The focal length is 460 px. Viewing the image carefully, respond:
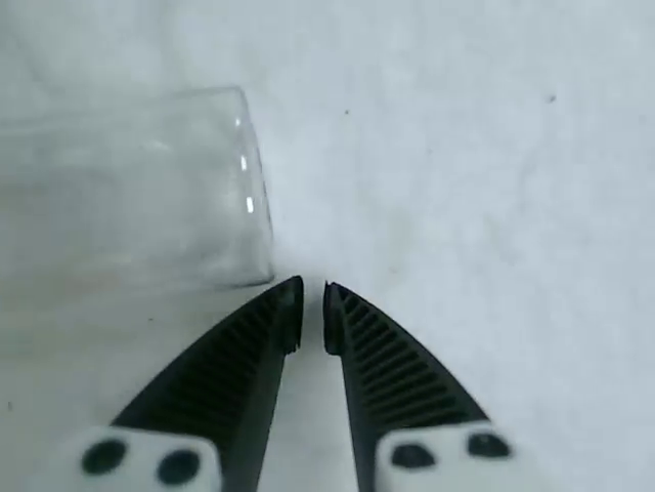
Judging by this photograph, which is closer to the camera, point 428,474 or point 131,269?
point 428,474

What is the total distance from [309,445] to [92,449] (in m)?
0.075

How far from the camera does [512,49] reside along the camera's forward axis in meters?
0.138

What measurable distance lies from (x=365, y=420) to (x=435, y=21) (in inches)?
4.40

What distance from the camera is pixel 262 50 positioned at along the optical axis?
0.425 feet

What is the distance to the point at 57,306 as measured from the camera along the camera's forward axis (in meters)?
0.127

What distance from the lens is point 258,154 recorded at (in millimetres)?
130

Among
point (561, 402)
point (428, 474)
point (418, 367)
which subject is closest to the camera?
point (428, 474)

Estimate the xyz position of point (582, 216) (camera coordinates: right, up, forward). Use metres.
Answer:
(0.076, 0.009, 0.143)

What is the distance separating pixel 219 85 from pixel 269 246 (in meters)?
0.047

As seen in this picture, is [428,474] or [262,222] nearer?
[428,474]

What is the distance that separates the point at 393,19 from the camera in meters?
0.133

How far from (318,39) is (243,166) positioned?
42mm

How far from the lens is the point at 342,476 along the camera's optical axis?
137mm

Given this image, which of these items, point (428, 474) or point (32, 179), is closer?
point (428, 474)

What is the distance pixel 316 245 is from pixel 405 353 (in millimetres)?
43

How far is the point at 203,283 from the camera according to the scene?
0.131m

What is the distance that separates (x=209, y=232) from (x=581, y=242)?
0.113 meters

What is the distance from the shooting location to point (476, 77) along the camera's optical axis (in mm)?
138

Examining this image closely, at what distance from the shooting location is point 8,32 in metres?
0.121

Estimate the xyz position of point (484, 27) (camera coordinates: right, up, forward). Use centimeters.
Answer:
(4.4, 6.5, 13.7)

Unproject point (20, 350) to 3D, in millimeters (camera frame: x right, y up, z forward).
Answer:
(-86, -28, 126)

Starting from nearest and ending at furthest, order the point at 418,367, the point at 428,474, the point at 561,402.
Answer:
the point at 428,474
the point at 418,367
the point at 561,402
